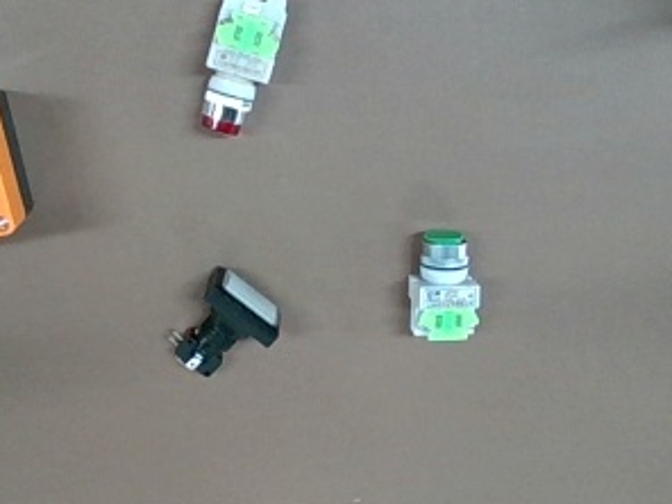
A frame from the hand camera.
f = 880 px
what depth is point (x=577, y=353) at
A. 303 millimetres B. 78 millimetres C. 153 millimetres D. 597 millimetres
D
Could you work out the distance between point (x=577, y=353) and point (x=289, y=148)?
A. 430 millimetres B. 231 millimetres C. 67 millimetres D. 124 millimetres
B
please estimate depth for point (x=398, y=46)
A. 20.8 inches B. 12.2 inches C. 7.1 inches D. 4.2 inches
A
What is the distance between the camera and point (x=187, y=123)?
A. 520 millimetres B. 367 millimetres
A
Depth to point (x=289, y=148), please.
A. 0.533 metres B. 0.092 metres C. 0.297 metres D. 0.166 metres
A
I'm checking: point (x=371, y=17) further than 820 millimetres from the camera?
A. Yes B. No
B
